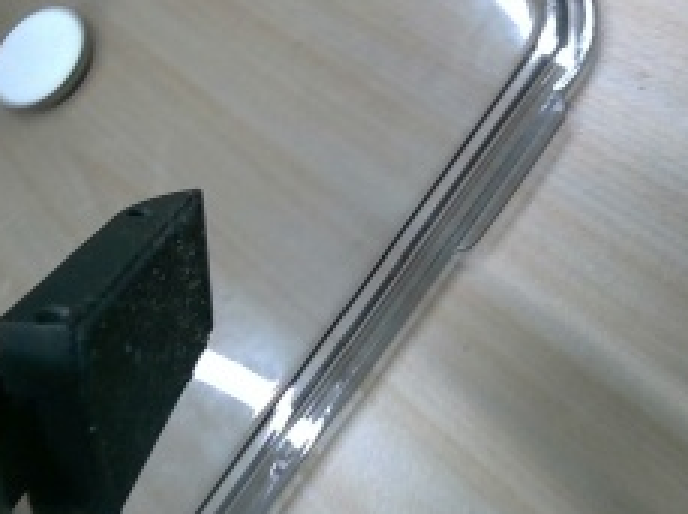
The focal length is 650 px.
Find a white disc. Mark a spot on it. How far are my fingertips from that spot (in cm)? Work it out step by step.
Where the fingertips would meet: pixel (452, 235), depth ≈ 11.2 cm
White disc: pixel (43, 58), depth ≈ 20.7 cm
Ahead = object depth - fingertip depth = 20.7 - 11.2 = 9.5 cm
Right of the fingertips ≈ -12.3 cm
Down from the fingertips ≈ -4.9 cm
Straight-line distance = √(ahead² + right² + down²) = √(9.5² + (-12.3)² + (-4.9)²) = 16.3 cm
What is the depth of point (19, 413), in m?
0.063
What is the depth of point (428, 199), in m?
0.156
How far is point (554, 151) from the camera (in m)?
0.150
